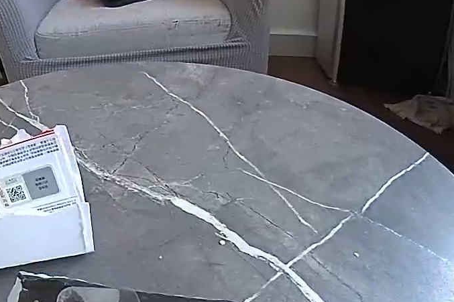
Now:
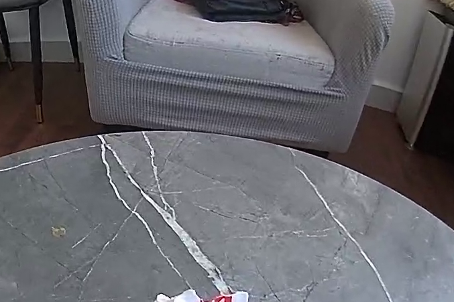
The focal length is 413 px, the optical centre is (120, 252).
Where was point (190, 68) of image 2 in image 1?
[98, 52]
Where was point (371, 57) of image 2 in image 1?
[262, 2]
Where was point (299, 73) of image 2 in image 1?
[198, 33]
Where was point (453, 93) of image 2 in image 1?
[362, 22]
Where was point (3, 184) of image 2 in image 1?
out of view
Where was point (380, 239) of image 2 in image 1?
[210, 97]
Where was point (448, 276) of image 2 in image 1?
[282, 109]
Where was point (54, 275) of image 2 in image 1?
out of view
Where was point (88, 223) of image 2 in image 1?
out of view
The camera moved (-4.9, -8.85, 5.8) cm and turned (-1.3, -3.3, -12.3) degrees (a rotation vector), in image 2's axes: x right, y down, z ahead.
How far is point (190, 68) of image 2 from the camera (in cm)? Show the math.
Same point in image 1: (98, 52)
Lens distortion: too large to triangulate
Estimated depth ≈ 83.6 cm
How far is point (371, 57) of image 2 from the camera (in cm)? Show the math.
Same point in image 1: (262, 2)
Lens distortion: too large to triangulate
Estimated depth ≈ 68.5 cm
